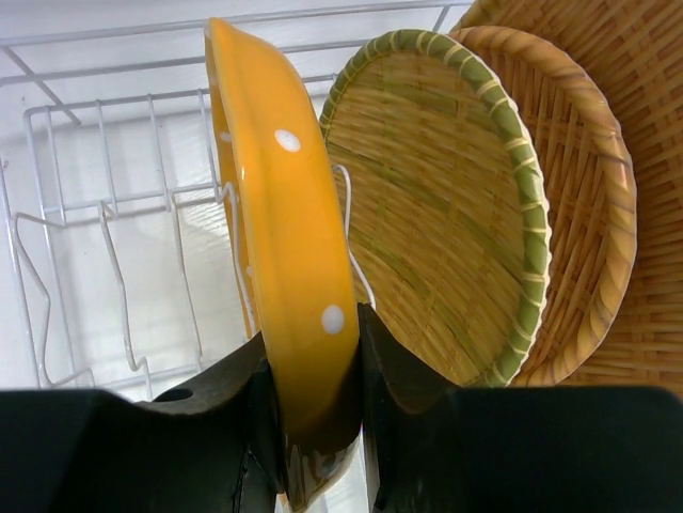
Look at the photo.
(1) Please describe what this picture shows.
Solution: A dark gripper holds a glossy yellow-orange dish with white spots at a white wire rack, beside several woven baskets or trays.
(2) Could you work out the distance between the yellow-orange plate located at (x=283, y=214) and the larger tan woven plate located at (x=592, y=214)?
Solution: Best guess: 120 mm.
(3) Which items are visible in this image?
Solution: A spotted yellow-orange dish, a white wire rack, several woven baskets or trays, and a dark gripper are visible.
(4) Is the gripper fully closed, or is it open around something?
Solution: Partly open, gripping a dish.
